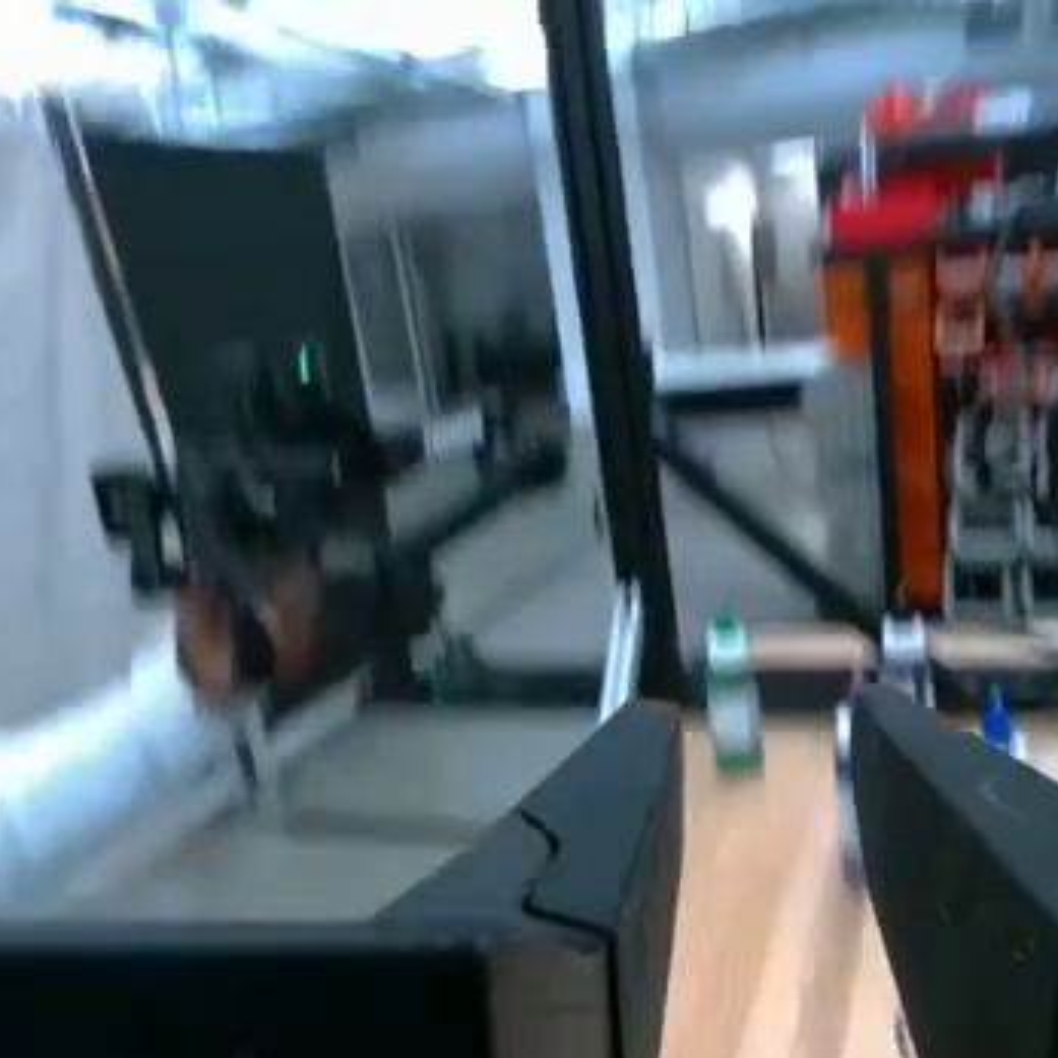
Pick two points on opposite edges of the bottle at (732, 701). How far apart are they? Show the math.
True size ≈ 11.1 cm
Endpoints: (722, 611), (740, 769)
Apparent size = √((740 − 722)² + (769 − 611)²) = 159 px
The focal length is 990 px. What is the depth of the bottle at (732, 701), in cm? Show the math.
Distance from the camera = focal length × true size / apparent size = 990 × 11.1 / 159 = 69.1 cm
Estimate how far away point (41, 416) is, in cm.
227.8
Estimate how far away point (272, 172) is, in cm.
287.3
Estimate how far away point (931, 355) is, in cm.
257.6
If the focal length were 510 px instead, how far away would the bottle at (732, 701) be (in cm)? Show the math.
Distance from the camera = focal length × true size / apparent size = 510 × 11.1 / 159 = 35.6 cm
